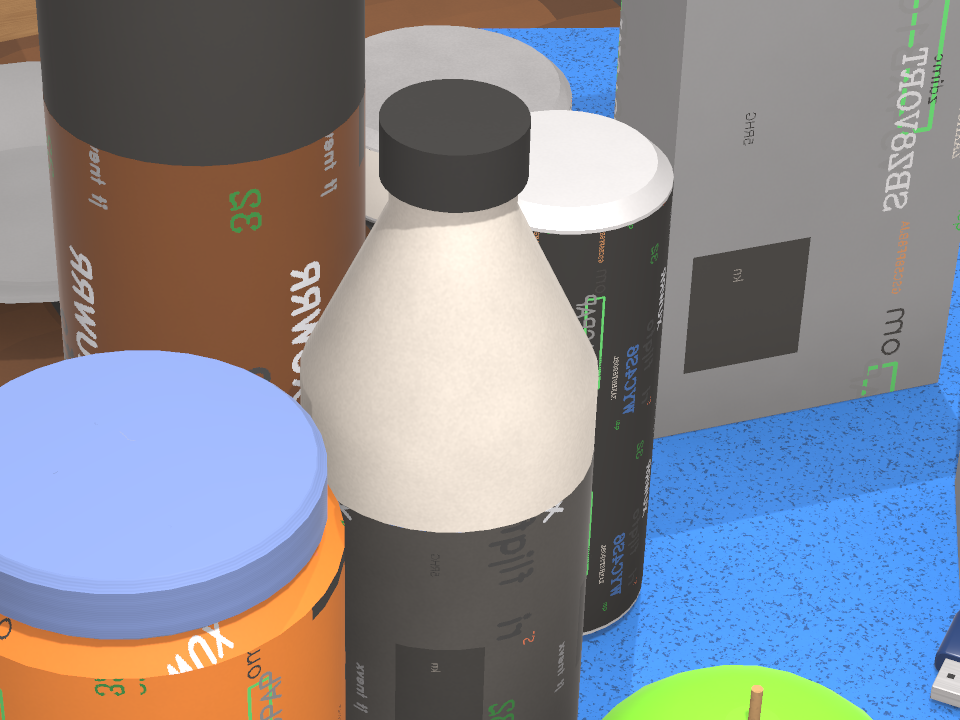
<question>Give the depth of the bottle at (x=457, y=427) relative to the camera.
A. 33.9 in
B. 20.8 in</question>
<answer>B.</answer>
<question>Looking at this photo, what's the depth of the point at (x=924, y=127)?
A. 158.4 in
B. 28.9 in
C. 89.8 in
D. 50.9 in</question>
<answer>B.</answer>
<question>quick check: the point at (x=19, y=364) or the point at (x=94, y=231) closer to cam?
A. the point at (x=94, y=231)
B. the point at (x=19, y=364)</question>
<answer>A.</answer>
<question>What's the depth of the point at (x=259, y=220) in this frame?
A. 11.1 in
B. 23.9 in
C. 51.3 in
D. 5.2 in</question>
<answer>B.</answer>
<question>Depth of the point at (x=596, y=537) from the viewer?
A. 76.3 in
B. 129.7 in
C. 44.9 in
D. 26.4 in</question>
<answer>D.</answer>
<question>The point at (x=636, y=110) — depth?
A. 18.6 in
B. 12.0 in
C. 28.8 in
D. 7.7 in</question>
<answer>C.</answer>
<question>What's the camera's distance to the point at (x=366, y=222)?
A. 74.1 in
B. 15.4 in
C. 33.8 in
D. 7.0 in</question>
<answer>C.</answer>
